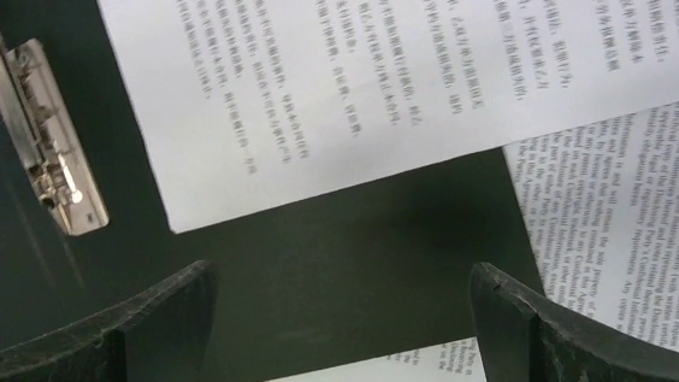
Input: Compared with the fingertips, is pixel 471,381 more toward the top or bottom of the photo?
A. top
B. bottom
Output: B
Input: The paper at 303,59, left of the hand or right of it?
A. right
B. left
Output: B
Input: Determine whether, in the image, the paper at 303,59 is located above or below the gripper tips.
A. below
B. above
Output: B
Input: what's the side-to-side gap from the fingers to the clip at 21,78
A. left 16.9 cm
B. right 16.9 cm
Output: A
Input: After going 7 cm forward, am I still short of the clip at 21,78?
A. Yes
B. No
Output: A
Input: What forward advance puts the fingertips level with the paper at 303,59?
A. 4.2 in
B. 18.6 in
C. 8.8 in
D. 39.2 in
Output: A
